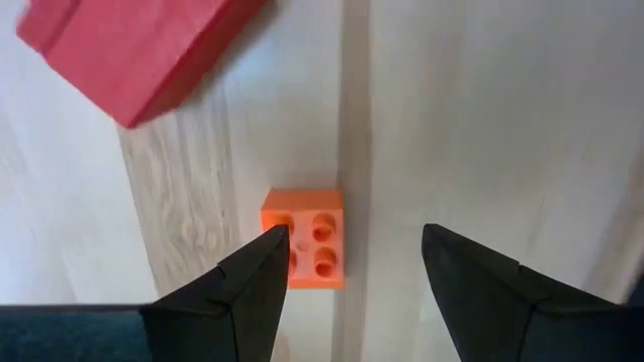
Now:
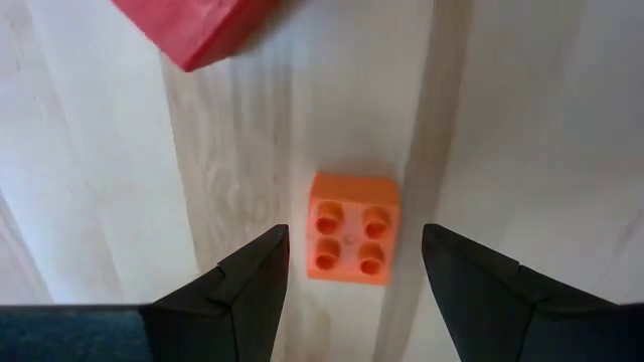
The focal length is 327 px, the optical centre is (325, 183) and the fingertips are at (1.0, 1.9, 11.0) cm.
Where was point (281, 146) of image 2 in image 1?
[225, 180]
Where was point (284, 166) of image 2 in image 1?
[230, 197]
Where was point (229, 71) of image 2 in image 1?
[175, 121]
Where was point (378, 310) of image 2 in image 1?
[331, 315]
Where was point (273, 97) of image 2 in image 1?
[214, 138]
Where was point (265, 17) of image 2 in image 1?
[202, 73]
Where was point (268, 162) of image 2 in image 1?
[215, 195]
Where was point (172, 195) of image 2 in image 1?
[131, 233]
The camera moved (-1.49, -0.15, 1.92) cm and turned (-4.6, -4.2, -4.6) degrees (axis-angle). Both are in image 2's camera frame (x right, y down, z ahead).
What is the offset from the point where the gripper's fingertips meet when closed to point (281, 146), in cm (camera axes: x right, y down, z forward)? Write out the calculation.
Match in image 1: (225, 180)
Lens distortion: small
Corrected for the turn = (225, 180) rotated by (4.6, 4.2, 4.6) degrees = (252, 147)
Parallax in x = 252 - 281 = -29 px
Pixels from centre = 252 - 325 = -73 px
Depth = (focal length × move right - pixels from centre × move ahead) / parallax = (327 × (-1.49) - (-73) × 1.92) / (-29) = (-487.23 - (-140.16)) / (-29) = -347.07 / (-29) = 12.0 cm
Right of the camera = (x - centre x) × depth / focal length = (281 - 325) × 12.0 / 327 = -1.6 cm
Down from the camera = (y - centre y) × depth / focal length = (146 - 183) × 12.0 / 327 = -1.4 cm
From the fingertips = (right, down, depth) - fingertips = (-1.6, -1.4, 12.0) - (1.0, 1.9, 11.0) = (-2.6, -3.3, 1.0) cm
Between the fingers? no
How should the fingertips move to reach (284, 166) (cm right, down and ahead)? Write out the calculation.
Match in image 1: (230, 197)
Lens distortion: small
Corrected for the turn = (230, 197) rotated by (4.6, 4.2, 4.6) degrees = (256, 164)
Parallax in x = 256 - 284 = -28 px
Pixels from centre = 256 - 325 = -69 px
Depth = (focal length × move right - pixels from centre × move ahead) / parallax = (327 × (-1.49) - (-69) × 1.92) / (-28) = (-487.23 - (-132.48)) / (-28) = -354.75 / (-28) = 12.7 cm
Right of the camera = (x - centre x) × depth / focal length = (284 - 325) × 12.7 / 327 = -1.6 cm
Down from the camera = (y - centre y) × depth / focal length = (166 - 183) × 12.7 / 327 = -0.7 cm
From the fingertips = (right, down, depth) - fingertips = (-1.6, -0.7, 12.7) - (1.0, 1.9, 11.0) = (-2.6, -2.6, 1.7) cm
Between the fingers? no
